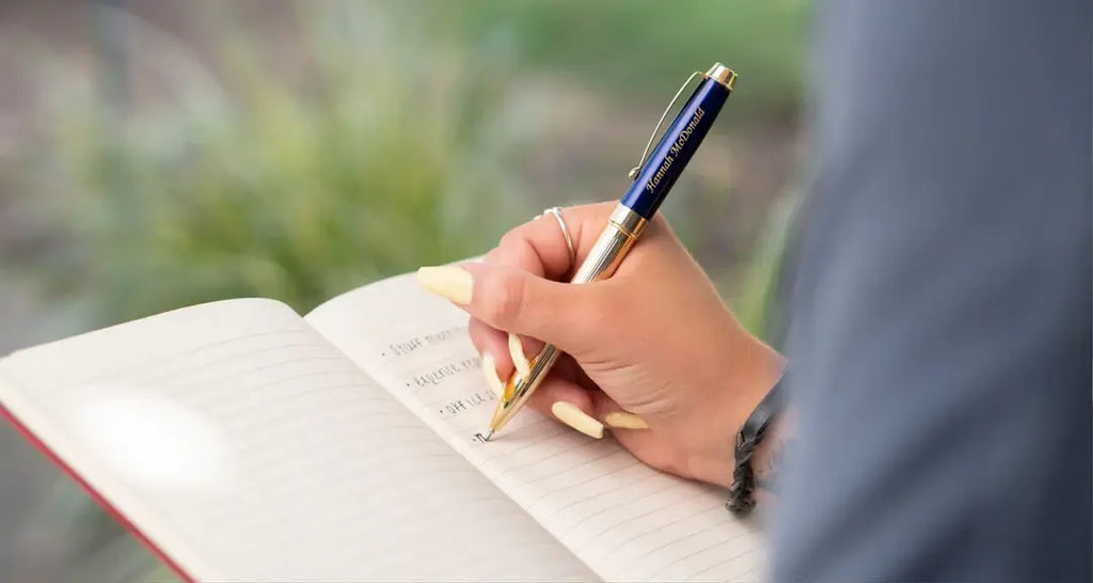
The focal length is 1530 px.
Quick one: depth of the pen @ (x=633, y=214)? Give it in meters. 0.477 m
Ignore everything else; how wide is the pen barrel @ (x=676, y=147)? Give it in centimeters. 1.1 cm
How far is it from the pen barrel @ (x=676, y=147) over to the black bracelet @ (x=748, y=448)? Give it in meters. 0.095 m
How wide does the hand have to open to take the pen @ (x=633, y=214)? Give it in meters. 0.010 m
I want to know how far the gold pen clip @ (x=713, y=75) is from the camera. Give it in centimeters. 46.8 cm
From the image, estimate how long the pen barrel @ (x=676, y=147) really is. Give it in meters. 0.048 m
